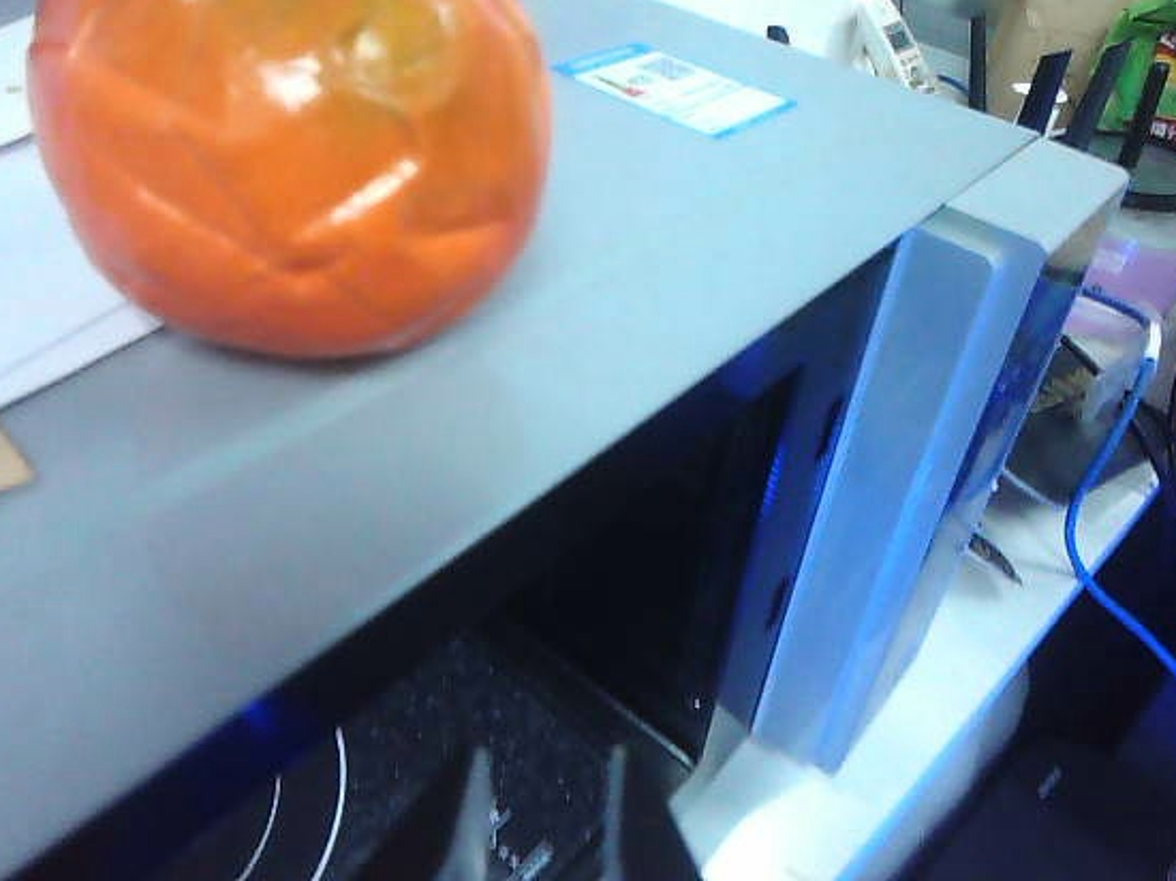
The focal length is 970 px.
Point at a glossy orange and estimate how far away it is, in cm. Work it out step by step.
Position in the image: (291, 95)
Edge pixels: (33, 105), (548, 105)
Span in pixels = 548 - 33 = 515 px
True span: about 7.4 cm
Depth = focal length * true span / span in pixels = 970 * 7.4 / 515 = 13.9 cm
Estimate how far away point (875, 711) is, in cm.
40.8
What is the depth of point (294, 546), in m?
0.135
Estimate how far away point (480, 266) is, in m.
0.158
